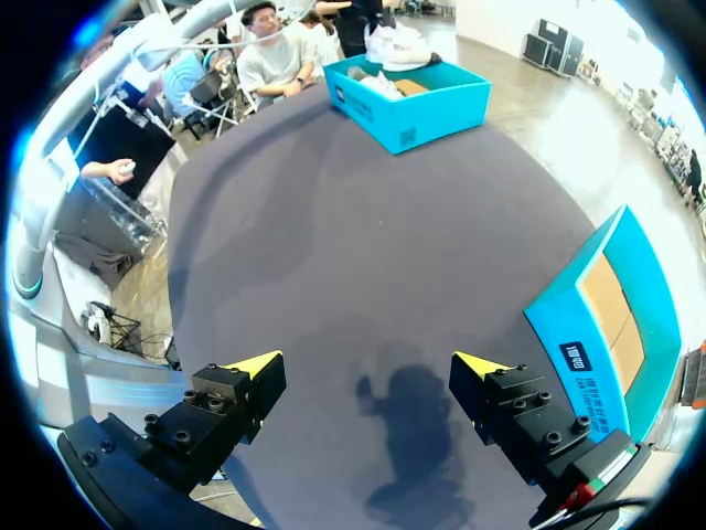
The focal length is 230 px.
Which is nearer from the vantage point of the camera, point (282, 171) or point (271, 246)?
point (271, 246)

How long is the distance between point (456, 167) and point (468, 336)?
34.6cm

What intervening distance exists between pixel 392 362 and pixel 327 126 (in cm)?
60.1

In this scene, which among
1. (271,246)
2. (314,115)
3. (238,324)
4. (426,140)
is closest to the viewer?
(238,324)

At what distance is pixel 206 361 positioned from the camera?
1.161ft

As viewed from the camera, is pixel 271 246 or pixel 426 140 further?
pixel 426 140

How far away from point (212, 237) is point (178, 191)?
14.77 inches

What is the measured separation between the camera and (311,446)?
285mm

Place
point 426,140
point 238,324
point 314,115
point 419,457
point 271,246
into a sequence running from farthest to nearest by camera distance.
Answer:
point 314,115, point 426,140, point 271,246, point 238,324, point 419,457

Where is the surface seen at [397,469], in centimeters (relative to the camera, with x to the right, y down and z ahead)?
(4.4, 30.4, 25.8)

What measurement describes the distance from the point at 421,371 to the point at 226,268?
1.374 ft

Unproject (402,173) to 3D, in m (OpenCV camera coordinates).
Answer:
(0.069, -0.201, 0.447)

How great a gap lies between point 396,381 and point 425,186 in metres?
0.358

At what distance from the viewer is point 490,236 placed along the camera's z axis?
0.375 metres

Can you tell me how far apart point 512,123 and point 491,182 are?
2.046 metres

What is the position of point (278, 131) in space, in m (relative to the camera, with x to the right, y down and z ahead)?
(-0.275, -0.426, 0.578)

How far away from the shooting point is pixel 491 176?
1.390 ft

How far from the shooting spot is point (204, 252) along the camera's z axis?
44.7 cm

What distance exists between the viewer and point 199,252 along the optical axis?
451 mm

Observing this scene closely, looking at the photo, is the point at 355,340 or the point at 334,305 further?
the point at 334,305

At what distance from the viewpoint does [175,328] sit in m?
0.387

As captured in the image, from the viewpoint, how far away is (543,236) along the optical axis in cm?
36.1

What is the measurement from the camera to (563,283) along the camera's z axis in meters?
0.254
